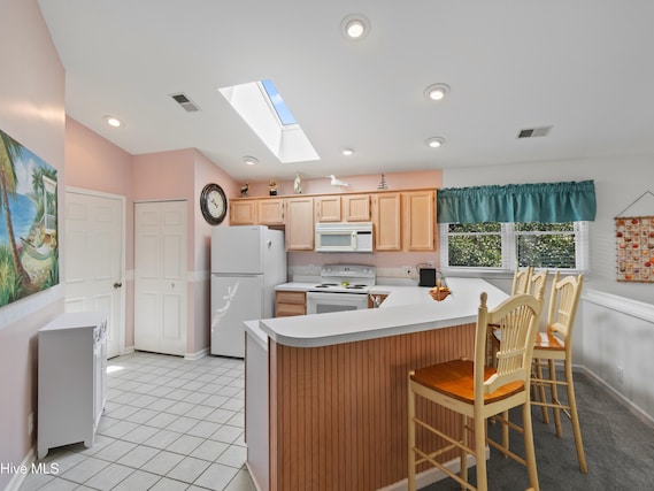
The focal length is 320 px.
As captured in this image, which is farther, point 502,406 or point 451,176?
point 451,176

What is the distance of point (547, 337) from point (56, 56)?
4374 mm

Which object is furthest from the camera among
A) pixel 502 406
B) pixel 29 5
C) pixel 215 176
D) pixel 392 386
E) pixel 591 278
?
pixel 215 176

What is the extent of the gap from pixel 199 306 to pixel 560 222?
4.48 metres

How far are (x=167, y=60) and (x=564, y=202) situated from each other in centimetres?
431

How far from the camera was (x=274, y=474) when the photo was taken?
150 centimetres

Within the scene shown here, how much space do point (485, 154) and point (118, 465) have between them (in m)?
4.39

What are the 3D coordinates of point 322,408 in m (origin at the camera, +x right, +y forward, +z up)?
(-0.02, 1.55, -0.79)

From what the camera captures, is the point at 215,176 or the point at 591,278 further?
the point at 215,176

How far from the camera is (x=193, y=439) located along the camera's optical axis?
2.32m

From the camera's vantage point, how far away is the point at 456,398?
143 centimetres

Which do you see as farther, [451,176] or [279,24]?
[451,176]

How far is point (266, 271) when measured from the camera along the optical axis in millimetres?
4128

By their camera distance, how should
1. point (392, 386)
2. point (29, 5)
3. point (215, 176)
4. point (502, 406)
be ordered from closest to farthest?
point (502, 406)
point (392, 386)
point (29, 5)
point (215, 176)

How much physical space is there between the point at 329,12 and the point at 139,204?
3444mm

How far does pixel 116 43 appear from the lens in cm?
244

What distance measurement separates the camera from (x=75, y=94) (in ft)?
9.95

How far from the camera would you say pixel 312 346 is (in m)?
1.42

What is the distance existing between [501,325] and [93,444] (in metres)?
2.77

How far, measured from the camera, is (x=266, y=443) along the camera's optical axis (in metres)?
1.61

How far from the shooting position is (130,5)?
2.13m

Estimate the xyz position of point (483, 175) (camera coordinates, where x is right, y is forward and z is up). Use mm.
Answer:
(1962, 4046, 881)

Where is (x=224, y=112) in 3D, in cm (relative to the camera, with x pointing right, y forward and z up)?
(-106, 328, 138)
